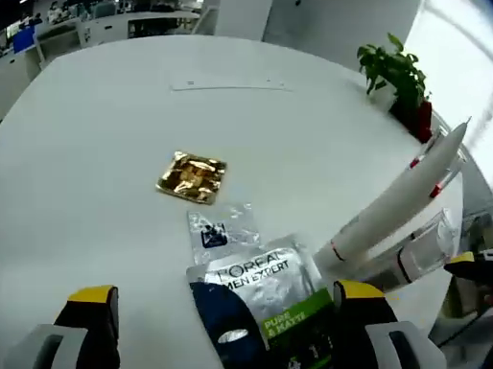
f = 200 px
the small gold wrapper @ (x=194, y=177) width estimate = 0.060 m
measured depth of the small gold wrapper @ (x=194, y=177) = 0.220 m
